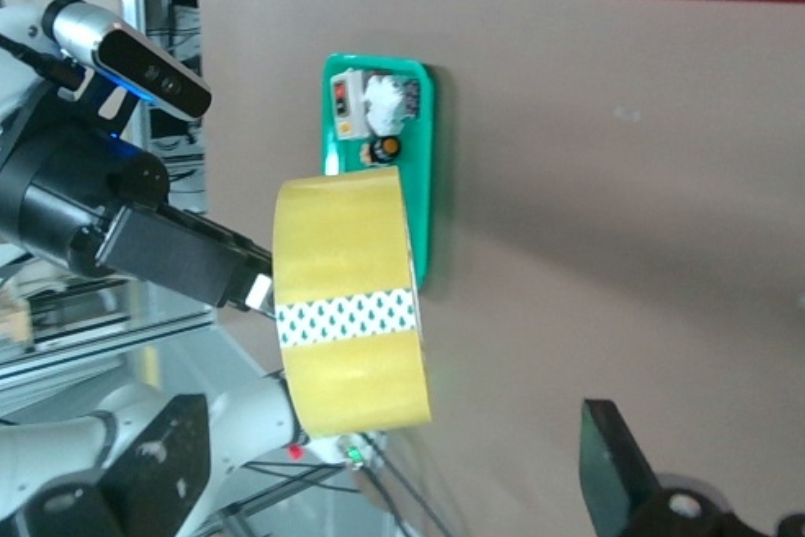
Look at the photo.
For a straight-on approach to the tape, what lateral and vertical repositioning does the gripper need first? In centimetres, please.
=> Left: 2.6 centimeters / up: 1.6 centimeters.
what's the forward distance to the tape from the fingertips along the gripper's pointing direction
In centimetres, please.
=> About 7.9 centimeters.
